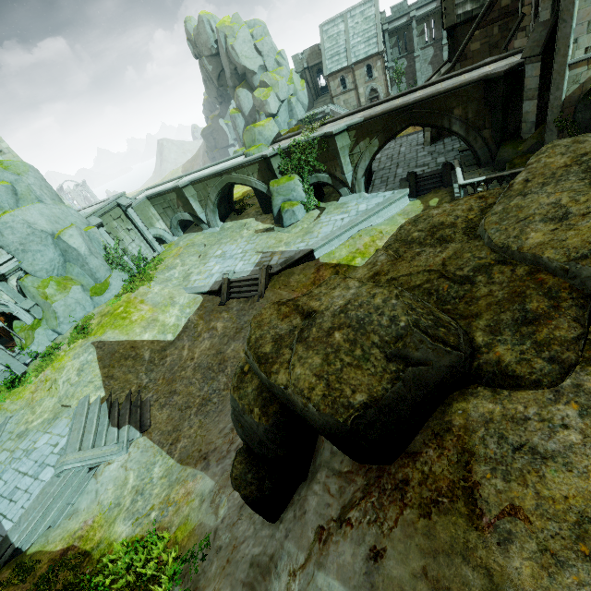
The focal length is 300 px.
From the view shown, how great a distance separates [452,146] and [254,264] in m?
18.1

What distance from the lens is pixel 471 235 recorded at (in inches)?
212

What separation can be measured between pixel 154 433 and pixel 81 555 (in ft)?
14.4

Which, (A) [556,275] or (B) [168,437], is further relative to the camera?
(B) [168,437]

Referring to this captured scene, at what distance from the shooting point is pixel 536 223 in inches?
158

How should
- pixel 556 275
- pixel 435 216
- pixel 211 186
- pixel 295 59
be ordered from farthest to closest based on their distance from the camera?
1. pixel 295 59
2. pixel 211 186
3. pixel 435 216
4. pixel 556 275

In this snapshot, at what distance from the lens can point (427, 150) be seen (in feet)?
79.8

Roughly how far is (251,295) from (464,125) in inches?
645

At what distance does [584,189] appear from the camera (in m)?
3.95

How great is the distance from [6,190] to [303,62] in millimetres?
47537

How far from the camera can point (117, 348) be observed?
17.7m

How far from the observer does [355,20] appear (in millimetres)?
41875

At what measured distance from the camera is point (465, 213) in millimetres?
5805

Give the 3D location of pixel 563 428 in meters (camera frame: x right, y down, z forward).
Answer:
(2.47, 1.22, 2.72)

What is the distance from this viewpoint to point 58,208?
2106cm

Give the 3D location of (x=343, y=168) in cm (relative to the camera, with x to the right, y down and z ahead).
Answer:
(340, -907, 2111)

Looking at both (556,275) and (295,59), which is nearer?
(556,275)

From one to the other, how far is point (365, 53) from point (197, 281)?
1668 inches

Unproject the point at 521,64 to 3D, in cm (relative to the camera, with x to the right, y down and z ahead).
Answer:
(1160, -1189, 1519)

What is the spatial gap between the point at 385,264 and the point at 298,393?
9.96 feet

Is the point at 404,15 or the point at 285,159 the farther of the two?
the point at 404,15

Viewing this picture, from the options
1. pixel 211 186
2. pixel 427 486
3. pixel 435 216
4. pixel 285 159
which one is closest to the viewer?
pixel 427 486

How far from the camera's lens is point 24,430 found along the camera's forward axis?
15.4m
